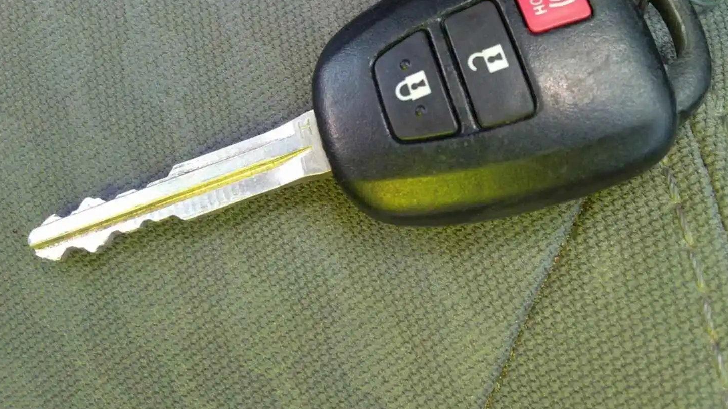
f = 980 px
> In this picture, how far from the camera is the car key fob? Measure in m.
0.140 m
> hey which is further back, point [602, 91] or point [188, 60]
Point [188, 60]
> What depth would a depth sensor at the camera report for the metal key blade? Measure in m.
0.156 m
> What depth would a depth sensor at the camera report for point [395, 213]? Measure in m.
0.145 m
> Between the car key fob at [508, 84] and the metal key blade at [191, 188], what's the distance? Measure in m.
0.054 m
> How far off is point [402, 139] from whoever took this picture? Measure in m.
0.144 m
